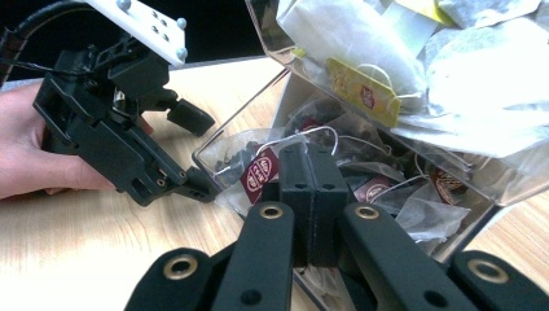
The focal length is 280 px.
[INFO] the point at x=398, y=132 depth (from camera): 10.6 cm
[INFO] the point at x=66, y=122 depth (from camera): 16.6 cm
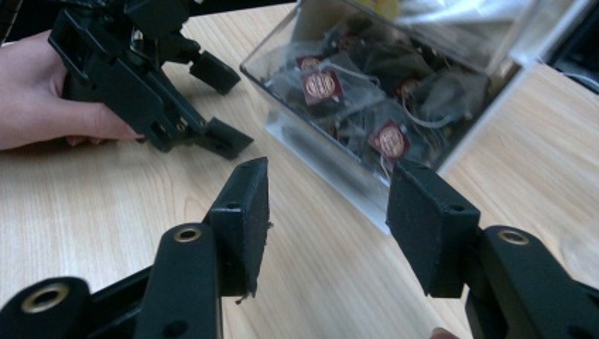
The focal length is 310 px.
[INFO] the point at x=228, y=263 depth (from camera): 7.5 cm
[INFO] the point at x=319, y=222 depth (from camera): 21.9 cm
